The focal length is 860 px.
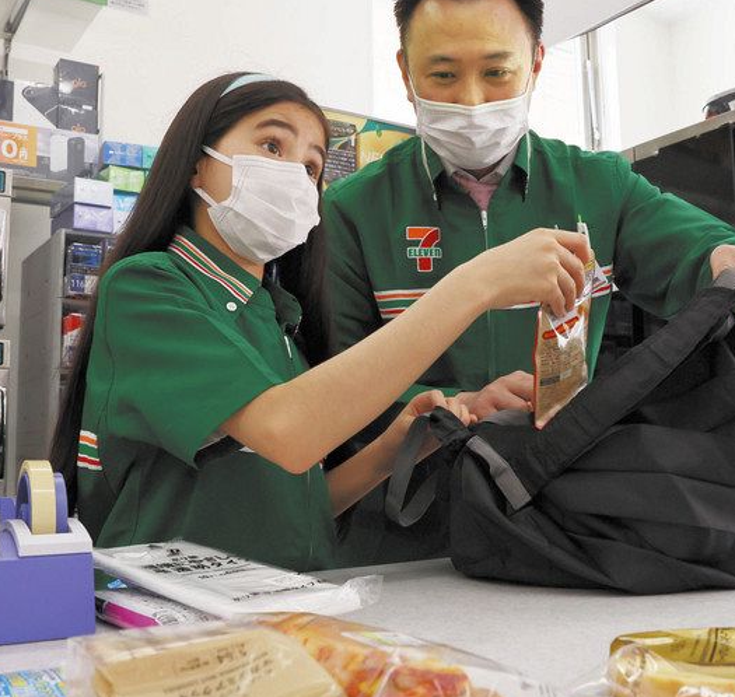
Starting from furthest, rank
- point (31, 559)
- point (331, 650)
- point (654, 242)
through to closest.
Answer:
point (654, 242)
point (31, 559)
point (331, 650)

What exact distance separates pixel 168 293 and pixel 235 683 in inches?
26.1

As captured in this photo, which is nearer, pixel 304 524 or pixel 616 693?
pixel 616 693

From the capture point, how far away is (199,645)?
1.46 ft

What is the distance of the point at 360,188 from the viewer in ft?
5.04

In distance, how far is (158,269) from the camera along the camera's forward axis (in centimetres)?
103

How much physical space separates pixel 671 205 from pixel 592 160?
17cm

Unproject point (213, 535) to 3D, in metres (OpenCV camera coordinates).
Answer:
(-0.19, 0.23, 1.08)

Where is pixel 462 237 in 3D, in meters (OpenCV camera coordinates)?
(0.17, -0.19, 1.49)

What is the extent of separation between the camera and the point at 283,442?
0.90 m

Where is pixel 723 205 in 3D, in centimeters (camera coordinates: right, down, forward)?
(80, -32, 192)

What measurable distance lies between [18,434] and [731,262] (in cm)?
282

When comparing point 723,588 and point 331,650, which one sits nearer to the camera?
point 331,650

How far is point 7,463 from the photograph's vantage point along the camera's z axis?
3.07 metres

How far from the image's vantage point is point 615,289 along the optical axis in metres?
1.64

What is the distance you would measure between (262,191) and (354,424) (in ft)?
1.27

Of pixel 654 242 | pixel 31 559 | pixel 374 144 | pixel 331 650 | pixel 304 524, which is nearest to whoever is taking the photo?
pixel 331 650

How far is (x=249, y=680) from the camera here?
0.40 metres

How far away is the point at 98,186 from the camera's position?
3037 mm

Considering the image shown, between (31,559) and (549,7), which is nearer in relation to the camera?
(31,559)

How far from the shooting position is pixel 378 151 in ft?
7.41

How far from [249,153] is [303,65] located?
347cm

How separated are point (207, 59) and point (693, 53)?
2877 millimetres
